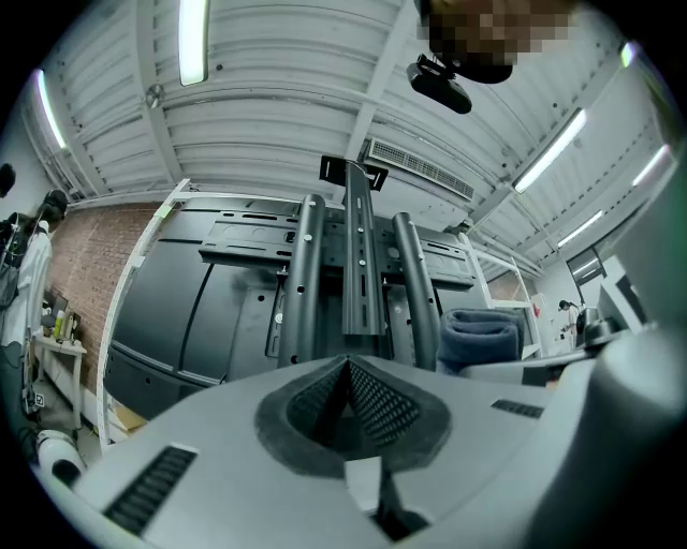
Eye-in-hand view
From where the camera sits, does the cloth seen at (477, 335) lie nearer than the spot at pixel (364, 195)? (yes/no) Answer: yes
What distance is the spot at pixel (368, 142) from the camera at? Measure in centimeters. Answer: 120.8 centimeters
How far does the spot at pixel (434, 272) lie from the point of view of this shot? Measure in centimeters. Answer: 35.9 centimeters
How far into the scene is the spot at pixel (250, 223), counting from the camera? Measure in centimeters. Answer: 31.3 centimeters
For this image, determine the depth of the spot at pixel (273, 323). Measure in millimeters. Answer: 272 millimeters
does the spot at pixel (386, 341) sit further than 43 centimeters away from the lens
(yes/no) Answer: no
